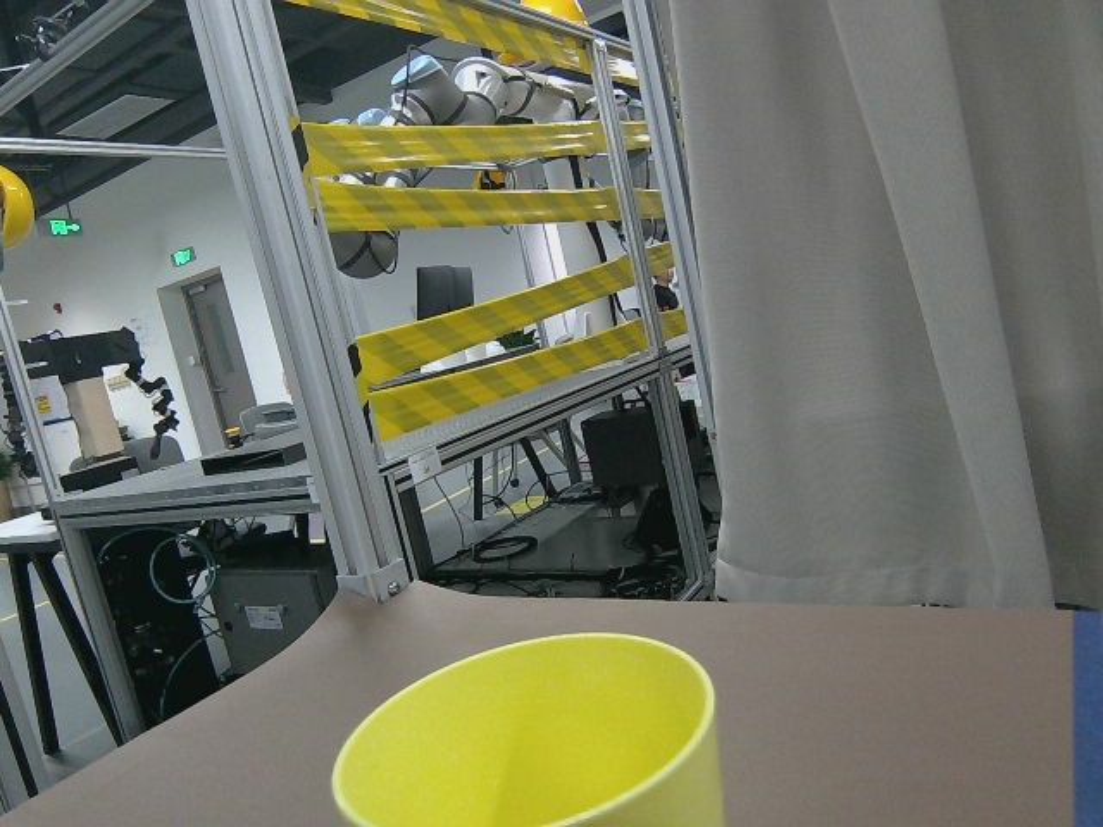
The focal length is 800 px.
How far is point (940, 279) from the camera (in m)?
0.776
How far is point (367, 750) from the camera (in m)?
0.175
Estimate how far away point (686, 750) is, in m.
0.141
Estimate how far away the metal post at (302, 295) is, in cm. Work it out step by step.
Real span ≈ 4.0 cm
Edges: (267, 304), (331, 288)
Apparent span = √((331 − 267)² + (304 − 288)²) = 66 px
Depth = focal length × real span ÷ apparent span = 800 × 4.0 ÷ 66 = 48.5 cm
